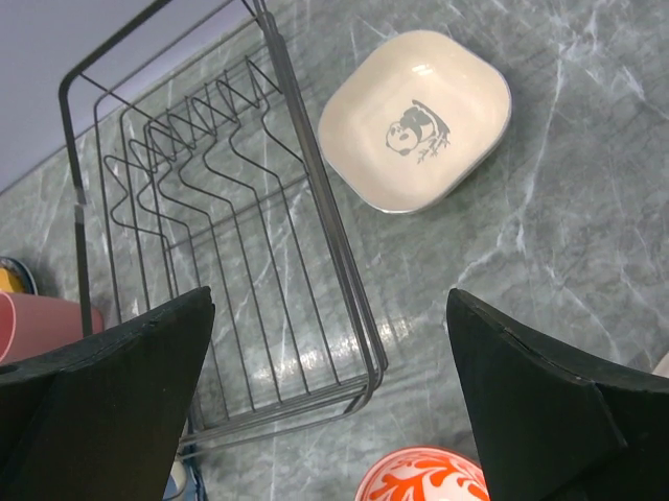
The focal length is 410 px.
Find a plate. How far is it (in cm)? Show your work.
Location: (421, 112)
Endpoints: (349, 184), (477, 57)
Apparent size = √((477 - 349)² + (184 - 57)²) = 180 px
True size ≈ 15.3 cm
Distance = focal length × true size / apparent size = 410 × 15.3 / 180 = 34.9 cm
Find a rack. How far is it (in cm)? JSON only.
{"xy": [212, 193], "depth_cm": 46.9}
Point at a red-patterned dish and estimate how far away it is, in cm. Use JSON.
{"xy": [414, 474], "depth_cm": 30.6}
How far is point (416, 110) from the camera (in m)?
0.374
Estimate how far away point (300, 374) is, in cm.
38.4
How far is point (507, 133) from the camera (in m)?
0.344
